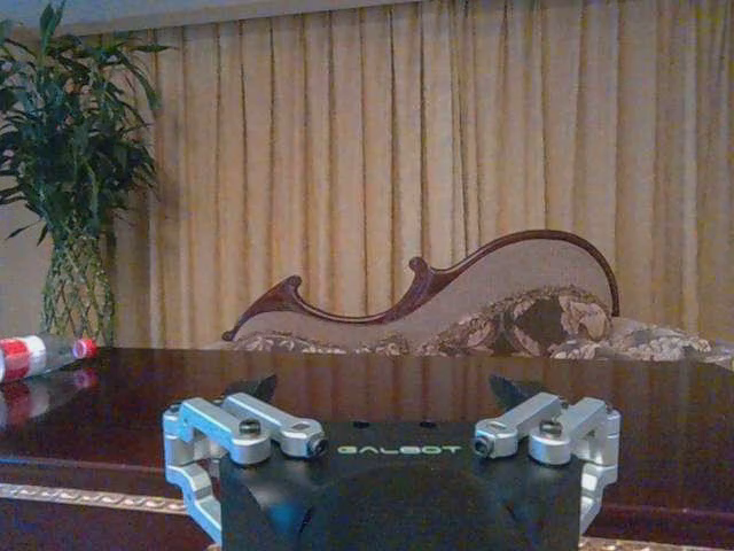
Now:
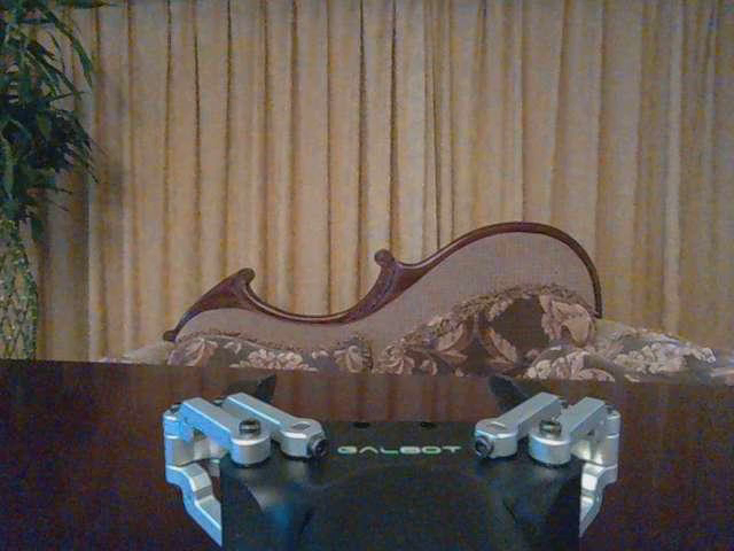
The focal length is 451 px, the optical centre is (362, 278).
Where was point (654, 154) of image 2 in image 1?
[670, 161]
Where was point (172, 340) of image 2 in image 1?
[231, 340]
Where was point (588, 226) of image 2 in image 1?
[608, 232]
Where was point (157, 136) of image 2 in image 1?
[209, 157]
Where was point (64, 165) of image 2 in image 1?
[132, 187]
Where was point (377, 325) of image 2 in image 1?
[413, 325]
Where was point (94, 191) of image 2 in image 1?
[155, 208]
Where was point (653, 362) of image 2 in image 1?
[657, 353]
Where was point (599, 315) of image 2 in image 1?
[616, 313]
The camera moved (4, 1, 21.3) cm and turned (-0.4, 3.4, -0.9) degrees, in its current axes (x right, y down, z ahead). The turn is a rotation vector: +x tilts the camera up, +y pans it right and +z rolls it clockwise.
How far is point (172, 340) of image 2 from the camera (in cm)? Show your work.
In image 1: (231, 340)
Lens distortion: small
With the camera's turn undone = (231, 340) rotated by (0.4, -3.4, 0.9) degrees = (201, 336)
Parallax in x = 201 − 172 = 29 px
Pixels from centre = 201 − 362 = -161 px
Depth = (focal length × move right − pixels from centre × move ahead) / parallax = (451 × 4 − (-161) × 21.3) / 29 = (1804 − (-3429.3)) / 29 = 5233.3 / 29 = 180.5 cm
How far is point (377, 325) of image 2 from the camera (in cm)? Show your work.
In image 1: (413, 325)
Lens distortion: small
With the camera's turn undone = (413, 325) rotated by (0.4, -3.4, 0.9) degrees = (385, 322)
Parallax in x = 385 − 377 = 8 px, too small to triangulate
Depth ≈ 171.1 cm
